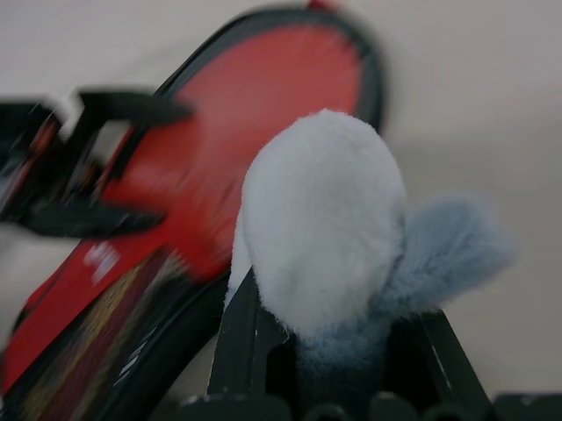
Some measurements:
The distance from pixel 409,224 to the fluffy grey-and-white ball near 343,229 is 13 mm.
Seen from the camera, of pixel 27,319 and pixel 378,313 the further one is pixel 27,319.
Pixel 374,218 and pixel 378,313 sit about 17 mm from each other.
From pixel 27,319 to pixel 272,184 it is 220 mm.
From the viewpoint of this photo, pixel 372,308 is 59 mm away.
